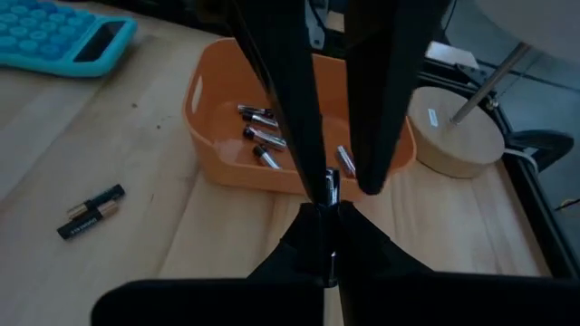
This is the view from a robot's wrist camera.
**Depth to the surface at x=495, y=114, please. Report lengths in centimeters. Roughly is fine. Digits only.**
44

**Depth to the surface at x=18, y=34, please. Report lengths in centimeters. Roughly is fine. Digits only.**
31

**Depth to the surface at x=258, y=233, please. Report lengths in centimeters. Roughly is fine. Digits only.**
27

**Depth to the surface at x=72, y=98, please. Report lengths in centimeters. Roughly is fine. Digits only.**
31

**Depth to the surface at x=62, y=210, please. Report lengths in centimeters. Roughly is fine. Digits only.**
24

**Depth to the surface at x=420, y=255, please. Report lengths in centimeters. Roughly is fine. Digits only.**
29

